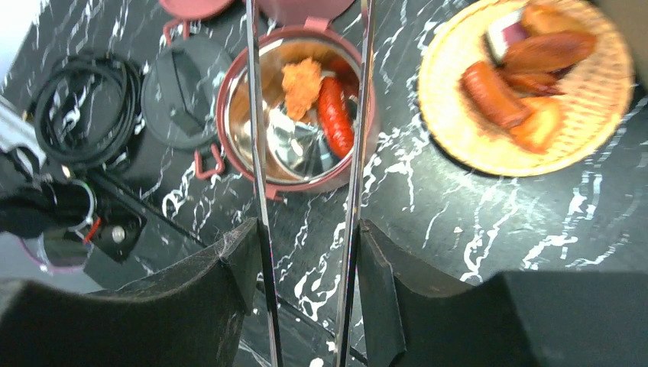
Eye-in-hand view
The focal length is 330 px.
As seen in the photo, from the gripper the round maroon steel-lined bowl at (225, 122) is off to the left.
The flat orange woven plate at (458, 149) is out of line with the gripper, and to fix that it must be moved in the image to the left.
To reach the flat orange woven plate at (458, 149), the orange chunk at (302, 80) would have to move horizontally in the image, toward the right.
